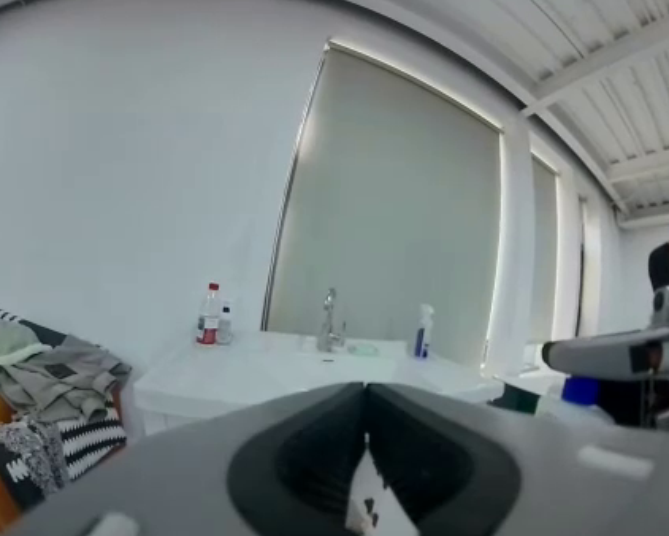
<question>Could you work out the distance between the spot at (347, 75) and the spot at (563, 267)? I need it in m. Digits only.</question>
<answer>2.53</answer>
<question>does the spot at (211, 140) sit further than 1.6m away from the lens</question>
<answer>No.</answer>
<question>I'm wondering how far the spot at (316, 262) is from the spot at (422, 200). I need it in m. Digits only.</question>
<answer>0.73</answer>
<question>Estimate depth: the spot at (328, 273). I need it in m. Digits only.</question>
<answer>1.17</answer>
<question>Looking at this photo, what's the depth of the spot at (563, 267)? I need it in m. Digits only.</question>
<answer>1.75</answer>
<question>quick check: the spot at (316, 262) or the spot at (516, 211) closer to cam?</question>
<answer>spot at (316, 262)</answer>
<question>Depth of the spot at (422, 200) from the viewer? I need it in m. Digits only.</question>
<answer>1.32</answer>
<question>Give the depth of the spot at (347, 75) relative to the camera. I need it in m. Digits only.</question>
<answer>1.21</answer>
